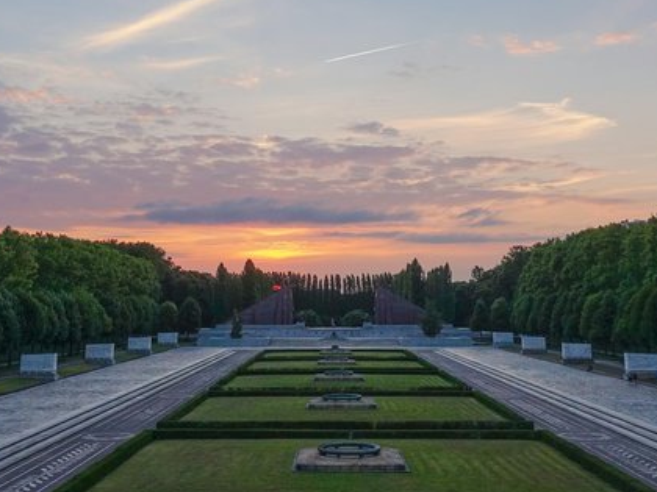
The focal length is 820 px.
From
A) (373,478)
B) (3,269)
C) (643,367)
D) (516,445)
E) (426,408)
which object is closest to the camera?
(373,478)

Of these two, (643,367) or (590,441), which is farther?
(643,367)

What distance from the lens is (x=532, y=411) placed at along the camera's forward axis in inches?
1336

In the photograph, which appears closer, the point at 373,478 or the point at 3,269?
the point at 373,478

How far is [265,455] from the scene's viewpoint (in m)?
23.8

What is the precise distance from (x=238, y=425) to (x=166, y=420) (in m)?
2.58

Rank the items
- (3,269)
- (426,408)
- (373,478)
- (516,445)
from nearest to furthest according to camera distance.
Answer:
(373,478) < (516,445) < (426,408) < (3,269)

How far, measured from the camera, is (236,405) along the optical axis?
35.9 m

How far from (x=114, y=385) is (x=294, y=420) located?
1801 centimetres

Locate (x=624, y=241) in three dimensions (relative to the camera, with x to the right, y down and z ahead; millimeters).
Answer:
(24218, -399, 67008)

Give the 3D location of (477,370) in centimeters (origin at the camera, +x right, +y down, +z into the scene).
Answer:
(982, 821, 5431)

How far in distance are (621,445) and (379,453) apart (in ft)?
28.8

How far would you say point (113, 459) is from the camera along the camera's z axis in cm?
2184

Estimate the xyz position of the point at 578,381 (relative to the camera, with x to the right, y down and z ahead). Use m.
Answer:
(13.84, 7.53, 45.82)

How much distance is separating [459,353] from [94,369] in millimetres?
31714

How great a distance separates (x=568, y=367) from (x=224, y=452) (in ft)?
122

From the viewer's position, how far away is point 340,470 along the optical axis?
21.0m

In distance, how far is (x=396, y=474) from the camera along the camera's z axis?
828 inches

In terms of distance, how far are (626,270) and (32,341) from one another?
4597cm

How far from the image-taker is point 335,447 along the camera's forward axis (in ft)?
73.8

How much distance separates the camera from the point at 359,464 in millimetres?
21208

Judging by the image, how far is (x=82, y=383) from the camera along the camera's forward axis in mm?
45928

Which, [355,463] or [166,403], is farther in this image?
[166,403]
